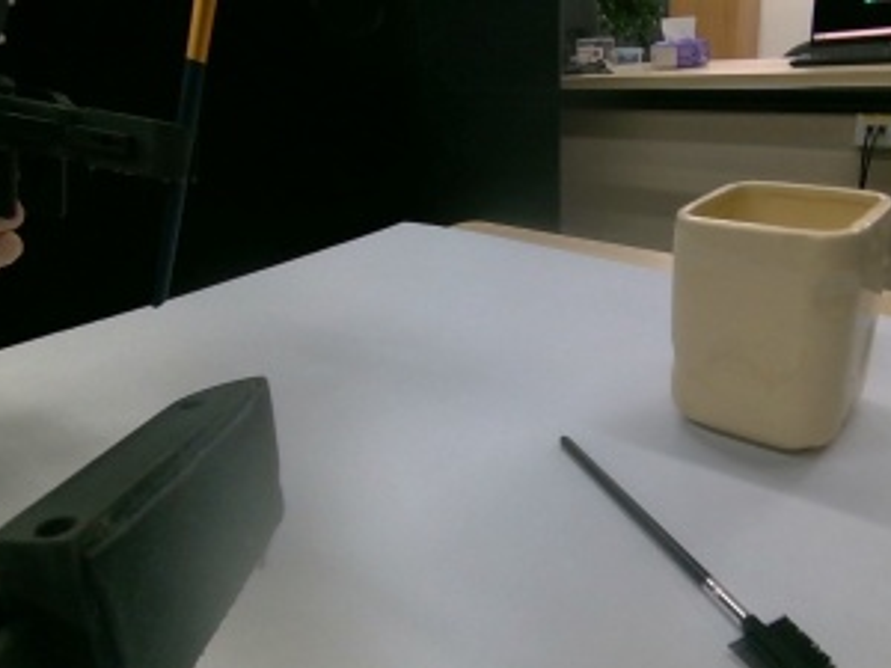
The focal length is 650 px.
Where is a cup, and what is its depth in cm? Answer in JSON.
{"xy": [782, 244], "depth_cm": 26.1}
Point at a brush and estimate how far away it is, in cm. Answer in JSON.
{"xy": [785, 660], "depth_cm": 20.7}
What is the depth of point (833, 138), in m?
1.386
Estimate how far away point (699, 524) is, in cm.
27.1
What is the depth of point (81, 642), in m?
0.055
